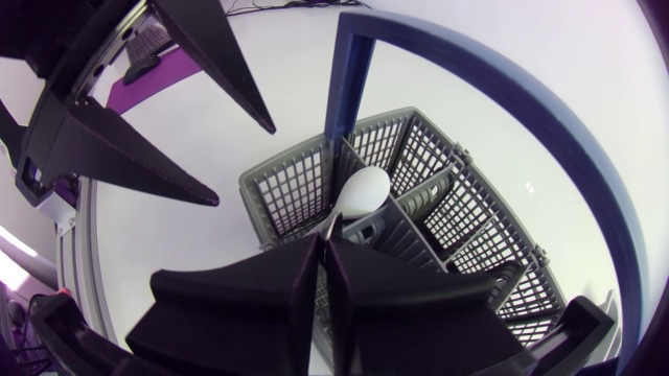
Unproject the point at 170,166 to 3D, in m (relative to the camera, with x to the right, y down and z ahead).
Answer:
(-0.065, -0.004, 0.085)

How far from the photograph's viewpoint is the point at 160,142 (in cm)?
31.7

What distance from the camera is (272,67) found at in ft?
1.412

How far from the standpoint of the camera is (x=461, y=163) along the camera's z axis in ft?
0.520

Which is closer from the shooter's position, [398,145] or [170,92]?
[398,145]

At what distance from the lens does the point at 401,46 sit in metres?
0.068

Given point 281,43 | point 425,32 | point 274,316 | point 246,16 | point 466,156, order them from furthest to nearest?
point 246,16 > point 281,43 > point 466,156 > point 425,32 > point 274,316

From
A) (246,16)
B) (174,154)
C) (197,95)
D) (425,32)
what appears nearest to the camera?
(425,32)

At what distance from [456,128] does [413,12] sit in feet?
1.618

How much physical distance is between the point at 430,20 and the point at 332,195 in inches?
25.78

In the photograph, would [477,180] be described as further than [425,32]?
Yes

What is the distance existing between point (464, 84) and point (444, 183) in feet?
1.290

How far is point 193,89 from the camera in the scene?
39.7 centimetres

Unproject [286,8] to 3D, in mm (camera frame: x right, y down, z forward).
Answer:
(-135, -595, 687)

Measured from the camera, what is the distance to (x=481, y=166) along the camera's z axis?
0.987 ft

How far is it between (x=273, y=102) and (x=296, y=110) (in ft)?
0.142

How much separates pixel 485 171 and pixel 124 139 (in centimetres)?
39.0

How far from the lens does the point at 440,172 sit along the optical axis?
0.158 m

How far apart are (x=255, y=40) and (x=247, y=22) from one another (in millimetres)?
185

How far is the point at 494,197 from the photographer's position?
13.8 centimetres

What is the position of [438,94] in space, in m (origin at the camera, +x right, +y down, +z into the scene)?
(0.215, -0.154, 0.395)

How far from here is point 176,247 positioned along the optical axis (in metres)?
0.226

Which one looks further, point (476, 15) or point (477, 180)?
point (476, 15)
